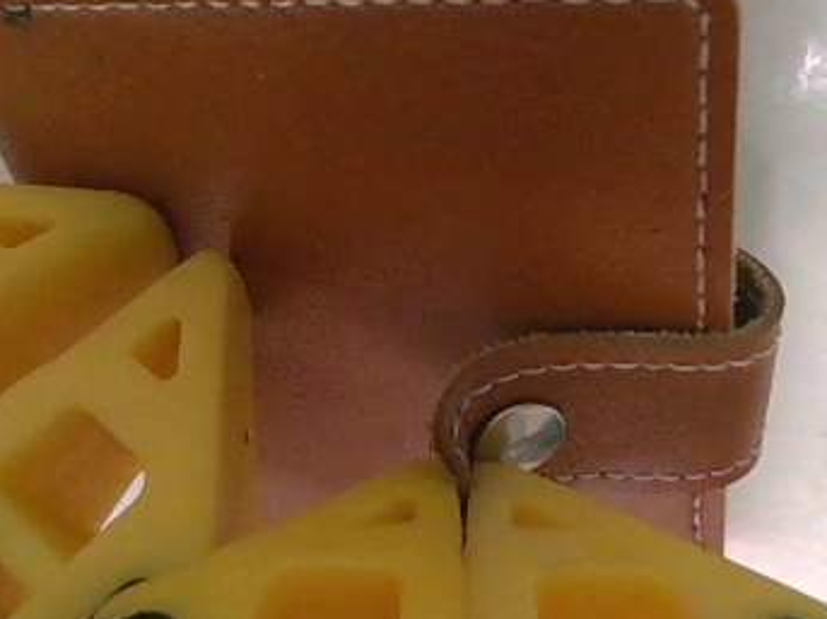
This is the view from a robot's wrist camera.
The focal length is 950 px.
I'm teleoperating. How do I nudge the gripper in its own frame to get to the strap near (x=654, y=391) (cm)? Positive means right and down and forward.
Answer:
[1.7, -1.3, 0.2]
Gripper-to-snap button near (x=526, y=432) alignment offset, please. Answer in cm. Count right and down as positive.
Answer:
[0.5, -0.9]
